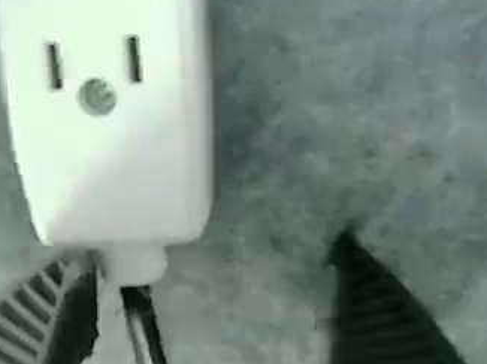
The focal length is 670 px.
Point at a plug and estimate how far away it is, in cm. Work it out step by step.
Pixel: (99, 0)
Edge pixels: (7, 114), (211, 91)
Span in the image = sqrt((211 - 7)^2 + (114 - 91)^2) = 205 px
True span: about 3.1 cm
Depth = focal length * true span / span in the image = 670 * 3.1 / 205 = 10.1 cm
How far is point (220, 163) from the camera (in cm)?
11.2
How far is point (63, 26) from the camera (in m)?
0.096
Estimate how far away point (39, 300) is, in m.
0.107
